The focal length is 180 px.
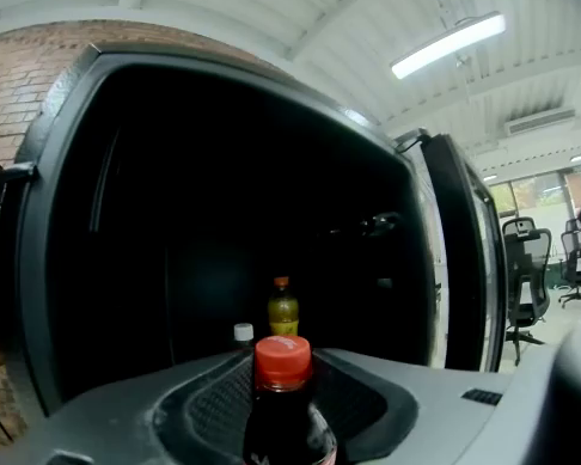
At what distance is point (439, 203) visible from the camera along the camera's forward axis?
0.203 m

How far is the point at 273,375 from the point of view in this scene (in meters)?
0.077

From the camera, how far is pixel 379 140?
0.196 metres

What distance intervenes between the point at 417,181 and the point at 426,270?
12.3 centimetres

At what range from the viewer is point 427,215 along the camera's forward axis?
0.707ft

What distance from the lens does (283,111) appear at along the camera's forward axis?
5.70 inches

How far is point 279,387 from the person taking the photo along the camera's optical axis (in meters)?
0.075

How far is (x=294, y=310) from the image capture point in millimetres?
334

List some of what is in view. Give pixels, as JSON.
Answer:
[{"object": "soda bottle", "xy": [289, 456]}]

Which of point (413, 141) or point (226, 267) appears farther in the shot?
point (226, 267)

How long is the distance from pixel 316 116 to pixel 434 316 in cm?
26.7

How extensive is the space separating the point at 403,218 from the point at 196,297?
1.287ft

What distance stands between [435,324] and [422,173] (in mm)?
207

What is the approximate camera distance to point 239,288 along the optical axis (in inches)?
14.90

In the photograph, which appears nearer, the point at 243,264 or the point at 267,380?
the point at 267,380

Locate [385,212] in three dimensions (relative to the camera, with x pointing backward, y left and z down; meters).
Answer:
(-0.238, -0.131, -0.030)

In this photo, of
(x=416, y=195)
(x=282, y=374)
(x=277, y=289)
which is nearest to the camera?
(x=282, y=374)

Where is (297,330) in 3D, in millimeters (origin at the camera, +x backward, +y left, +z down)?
(-325, -15, 193)
